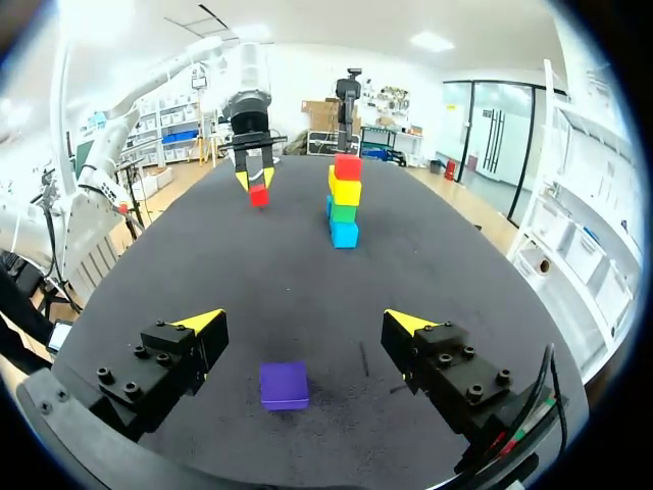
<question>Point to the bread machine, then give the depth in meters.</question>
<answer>no bread machine in view</answer>
<question>How far is the purple cube from me, looking through this camera in meters? No need to be exact. Digits only.</question>
<answer>0.1</answer>
